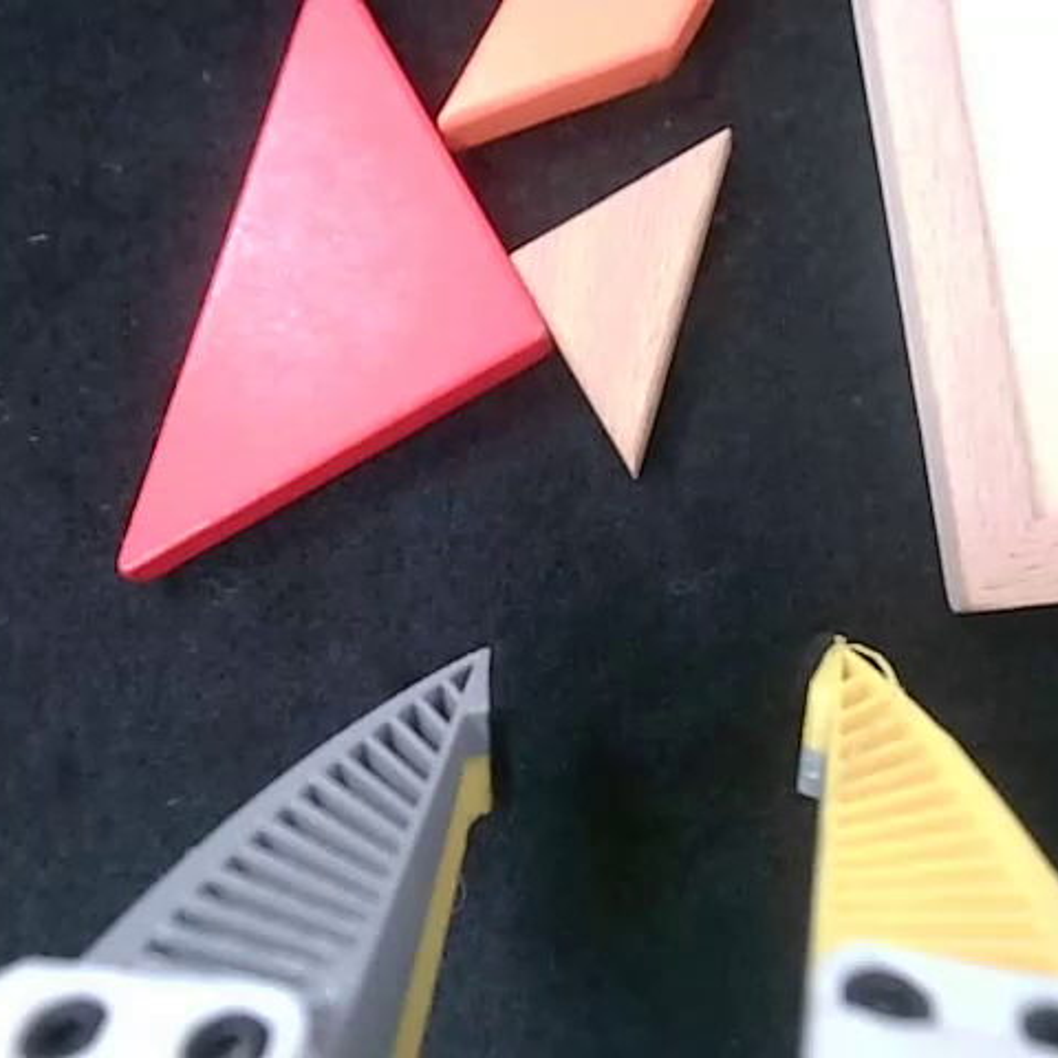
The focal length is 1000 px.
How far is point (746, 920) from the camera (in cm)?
13.0
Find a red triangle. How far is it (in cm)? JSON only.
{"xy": [320, 309], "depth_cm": 13.9}
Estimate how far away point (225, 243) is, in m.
0.14
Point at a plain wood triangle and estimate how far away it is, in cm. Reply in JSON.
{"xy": [629, 274], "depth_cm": 13.9}
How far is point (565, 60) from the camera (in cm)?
13.8
